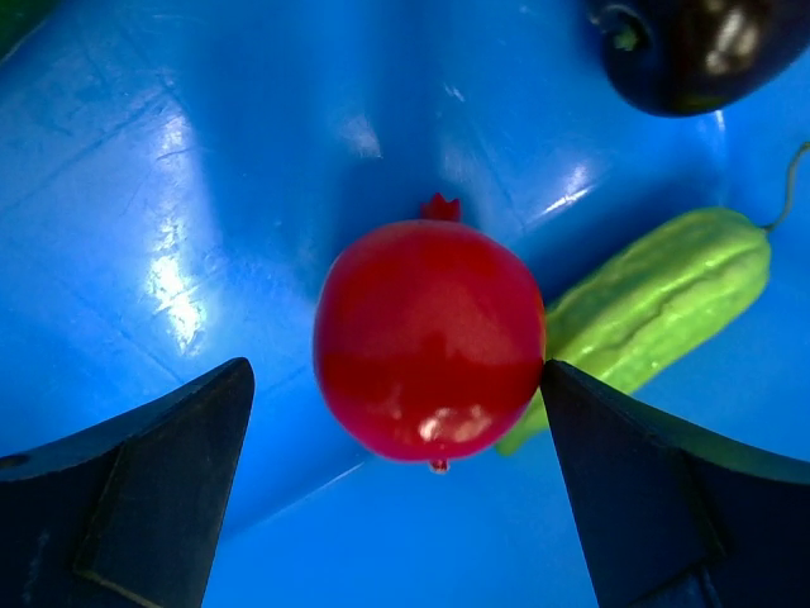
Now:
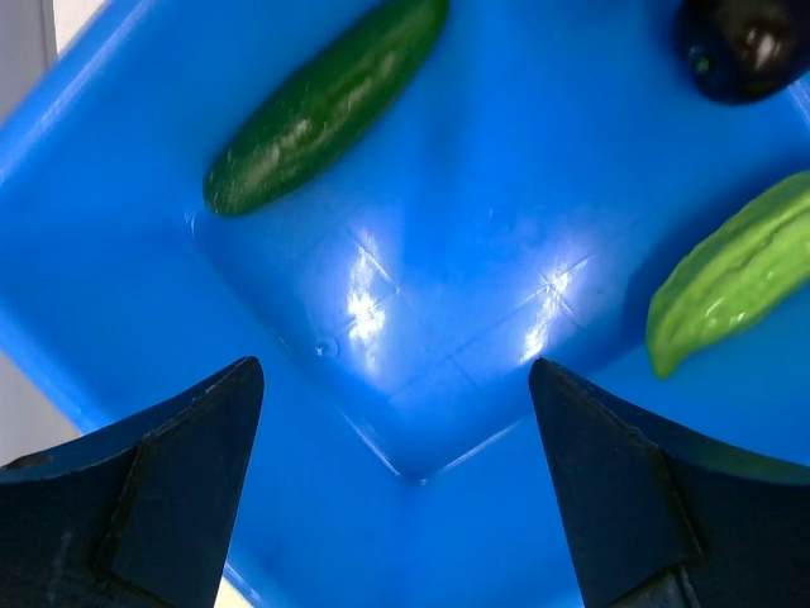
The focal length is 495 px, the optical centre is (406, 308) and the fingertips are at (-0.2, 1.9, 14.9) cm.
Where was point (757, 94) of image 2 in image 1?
[689, 108]
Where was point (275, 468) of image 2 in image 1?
out of view
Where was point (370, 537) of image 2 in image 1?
out of view
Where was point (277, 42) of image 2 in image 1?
out of view
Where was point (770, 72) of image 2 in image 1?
[720, 75]
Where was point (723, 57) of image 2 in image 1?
[661, 37]
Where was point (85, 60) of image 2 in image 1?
out of view
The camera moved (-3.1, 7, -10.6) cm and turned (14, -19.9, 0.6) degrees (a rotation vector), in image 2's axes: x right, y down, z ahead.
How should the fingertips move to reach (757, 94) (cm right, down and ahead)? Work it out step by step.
In image 1: (689, 108)
Lens distortion: small
Without the rotation = (689, 108) rotated by (-14, 19.9, -0.6) degrees = (945, 195)
Shift in x = 945 − 757 = 188 px
Pixels from centre = 945 − 406 = 539 px
Depth = (focal length × move right − pixels from centre × move ahead) / shift = (495 × (-3.1) − 539 × (-10.6)) / 188 = (-1534.5 − (-5713.4)) / 188 = 4178.9 / 188 = 22.2 cm
Right of the camera ≈ 16.0 cm
Down from the camera ≈ -9.7 cm
Offset = (right, down, depth) − fingertips = (16.0, -9.7, 22.2) − (-0.2, 1.9, 14.9) = (16.2, -11.6, 7.3) cm
Between the fingers? no
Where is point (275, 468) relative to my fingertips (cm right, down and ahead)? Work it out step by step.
In image 1: out of view, so can't triangulate
Estimated depth ≈ 26.5 cm
Right of the camera = (x − centre x) × depth / focal length = (275 − 406) × 26.5 / 495 = -7.0 cm
Down from the camera = (y − centre y) × depth / focal length = (468 − 308) × 26.5 / 495 = 8.6 cm
Offset = (right, down, depth) − fingertips = (-7.0, 8.6, 26.5) − (-0.2, 1.9, 14.9) = (-6.8, 6.7, 11.6) cm
Between the fingers? no
